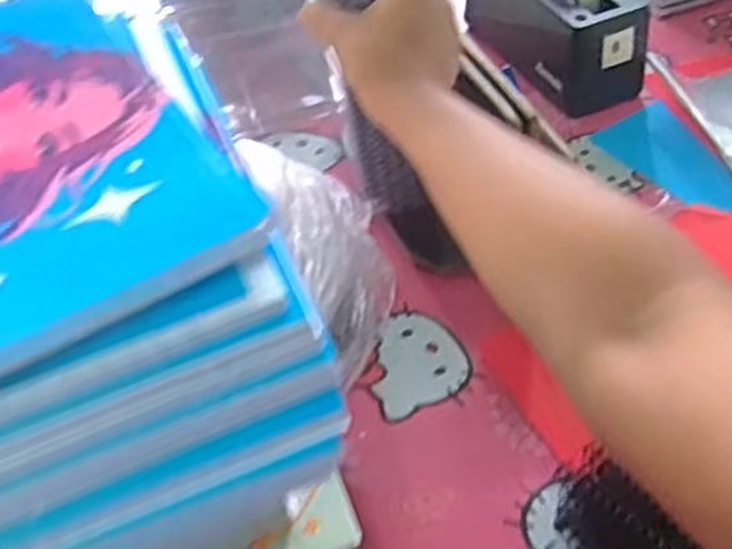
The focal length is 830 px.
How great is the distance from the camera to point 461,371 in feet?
1.720

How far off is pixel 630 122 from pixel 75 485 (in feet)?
1.936

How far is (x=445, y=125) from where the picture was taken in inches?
16.72

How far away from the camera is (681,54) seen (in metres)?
0.745

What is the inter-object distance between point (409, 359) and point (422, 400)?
0.111 ft

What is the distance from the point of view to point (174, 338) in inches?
7.41

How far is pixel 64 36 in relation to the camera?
25.5 cm

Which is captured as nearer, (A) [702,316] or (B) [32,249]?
(B) [32,249]

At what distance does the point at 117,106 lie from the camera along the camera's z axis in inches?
9.03

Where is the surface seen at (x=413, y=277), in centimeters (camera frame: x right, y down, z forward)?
(3.6, 0.0, 58.8)

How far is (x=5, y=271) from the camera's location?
0.189 metres

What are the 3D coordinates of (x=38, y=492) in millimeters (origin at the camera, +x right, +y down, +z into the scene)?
(-68, 45, 194)

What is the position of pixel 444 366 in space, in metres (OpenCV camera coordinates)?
(0.052, 0.056, 0.530)

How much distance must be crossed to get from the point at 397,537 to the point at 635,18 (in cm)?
44.1

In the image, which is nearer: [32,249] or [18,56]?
[32,249]

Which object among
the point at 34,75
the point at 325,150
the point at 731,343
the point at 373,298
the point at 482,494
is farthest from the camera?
the point at 325,150

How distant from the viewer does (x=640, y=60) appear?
26.98 inches

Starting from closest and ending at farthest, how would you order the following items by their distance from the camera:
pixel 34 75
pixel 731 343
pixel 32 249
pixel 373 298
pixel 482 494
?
1. pixel 32 249
2. pixel 34 75
3. pixel 731 343
4. pixel 482 494
5. pixel 373 298

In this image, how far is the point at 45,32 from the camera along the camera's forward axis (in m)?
0.257

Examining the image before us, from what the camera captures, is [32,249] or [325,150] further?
[325,150]

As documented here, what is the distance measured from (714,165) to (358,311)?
1.024 feet

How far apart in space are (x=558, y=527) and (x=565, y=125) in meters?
0.377

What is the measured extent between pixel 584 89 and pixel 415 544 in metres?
0.402
